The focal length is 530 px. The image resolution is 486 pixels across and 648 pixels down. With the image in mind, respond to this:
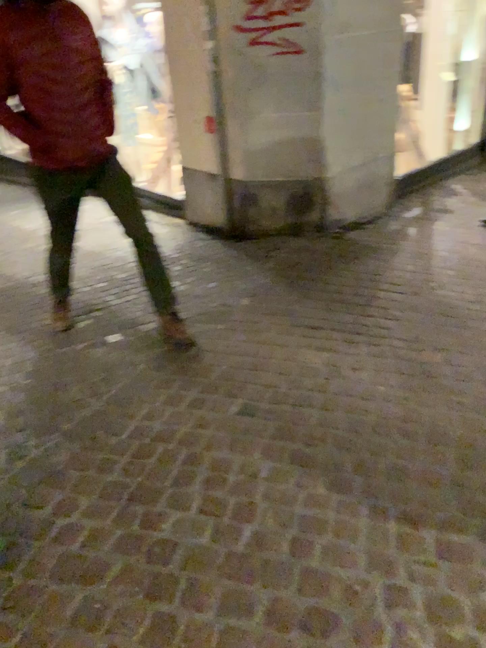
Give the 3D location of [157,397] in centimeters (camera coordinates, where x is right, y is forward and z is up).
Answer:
(-36, 226, -34)

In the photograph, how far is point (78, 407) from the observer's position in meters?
2.24

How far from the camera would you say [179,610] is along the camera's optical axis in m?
1.37

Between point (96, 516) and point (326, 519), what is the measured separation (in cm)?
72

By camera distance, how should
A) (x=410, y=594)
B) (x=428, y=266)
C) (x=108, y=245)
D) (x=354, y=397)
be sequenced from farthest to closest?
(x=108, y=245), (x=428, y=266), (x=354, y=397), (x=410, y=594)

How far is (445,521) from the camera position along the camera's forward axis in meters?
1.58

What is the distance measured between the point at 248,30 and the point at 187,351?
2.30m

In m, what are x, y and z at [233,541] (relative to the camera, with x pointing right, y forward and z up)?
(-0.03, 1.56, -0.66)

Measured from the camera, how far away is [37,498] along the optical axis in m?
1.76

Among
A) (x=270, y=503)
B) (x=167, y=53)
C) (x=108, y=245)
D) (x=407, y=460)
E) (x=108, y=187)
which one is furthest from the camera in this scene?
(x=108, y=245)

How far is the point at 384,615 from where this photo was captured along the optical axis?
1.33 meters

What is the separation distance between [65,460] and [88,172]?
1.31m

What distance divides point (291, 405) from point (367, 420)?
31 cm

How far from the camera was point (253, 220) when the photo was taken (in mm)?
4148

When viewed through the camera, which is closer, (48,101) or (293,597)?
(293,597)

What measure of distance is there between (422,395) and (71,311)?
206 centimetres

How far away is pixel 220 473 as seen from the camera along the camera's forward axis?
1822 millimetres

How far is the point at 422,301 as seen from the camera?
294 centimetres

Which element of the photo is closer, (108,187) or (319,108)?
(108,187)

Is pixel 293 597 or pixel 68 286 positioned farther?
pixel 68 286

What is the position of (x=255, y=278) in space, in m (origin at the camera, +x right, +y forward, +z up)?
(0.09, 3.38, 0.24)

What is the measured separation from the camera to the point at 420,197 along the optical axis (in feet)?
16.2

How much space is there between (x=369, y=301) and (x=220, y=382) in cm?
109
